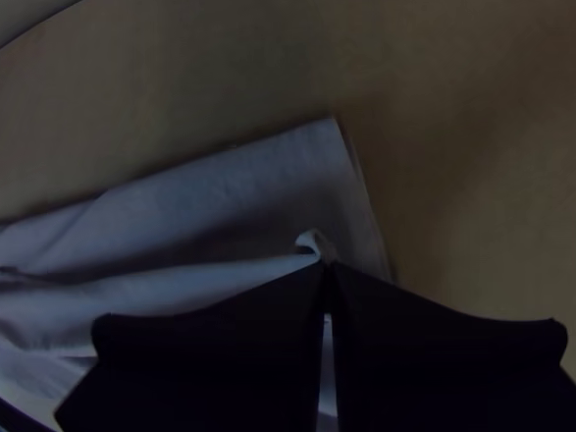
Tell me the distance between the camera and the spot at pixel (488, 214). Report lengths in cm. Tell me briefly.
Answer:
17.1 centimeters from the camera.
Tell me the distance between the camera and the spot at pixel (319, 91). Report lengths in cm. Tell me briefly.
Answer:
18.2 centimeters from the camera.
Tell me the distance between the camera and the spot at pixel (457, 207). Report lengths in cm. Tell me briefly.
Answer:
17.4 centimeters from the camera.
